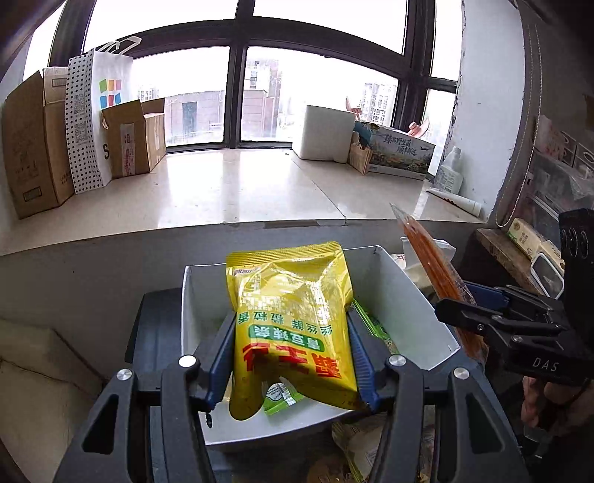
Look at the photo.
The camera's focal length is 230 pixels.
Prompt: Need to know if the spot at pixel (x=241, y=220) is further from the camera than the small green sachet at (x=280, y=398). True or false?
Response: True.

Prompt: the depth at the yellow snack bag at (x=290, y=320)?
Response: About 103 mm.

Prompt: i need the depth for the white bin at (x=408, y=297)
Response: About 288 mm.

